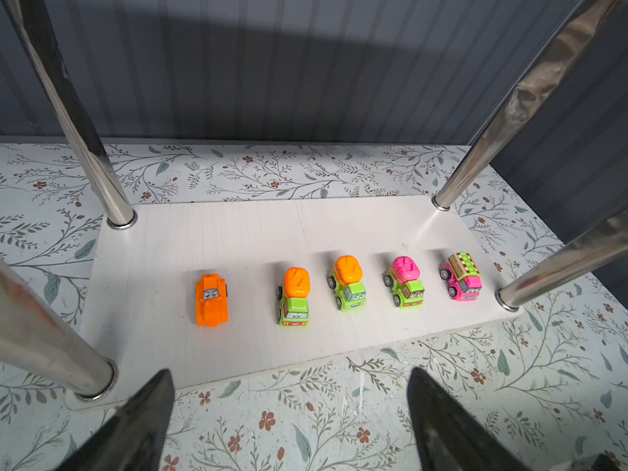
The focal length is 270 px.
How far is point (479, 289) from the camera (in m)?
0.326
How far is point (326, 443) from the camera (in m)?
0.281
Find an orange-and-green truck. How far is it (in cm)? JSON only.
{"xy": [344, 279], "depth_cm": 28.8}
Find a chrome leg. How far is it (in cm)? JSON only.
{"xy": [541, 81], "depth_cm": 29.9}
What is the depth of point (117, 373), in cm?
22.6
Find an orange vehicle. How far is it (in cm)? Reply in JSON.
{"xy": [213, 288], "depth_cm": 25.2}
